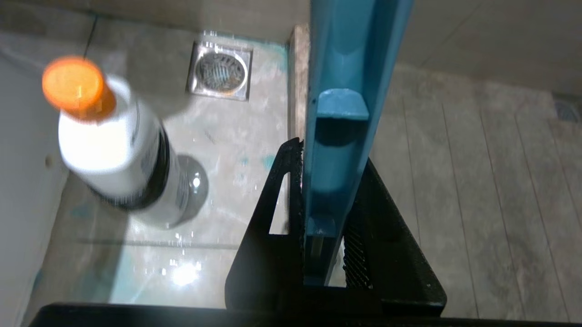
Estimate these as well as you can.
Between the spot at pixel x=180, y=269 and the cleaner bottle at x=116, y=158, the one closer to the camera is the cleaner bottle at x=116, y=158.
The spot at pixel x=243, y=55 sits 50 centimetres from the camera.
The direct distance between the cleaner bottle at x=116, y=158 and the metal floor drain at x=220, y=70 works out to 32 centimetres.
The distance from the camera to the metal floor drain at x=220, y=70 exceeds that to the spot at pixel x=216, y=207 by 7 centimetres.
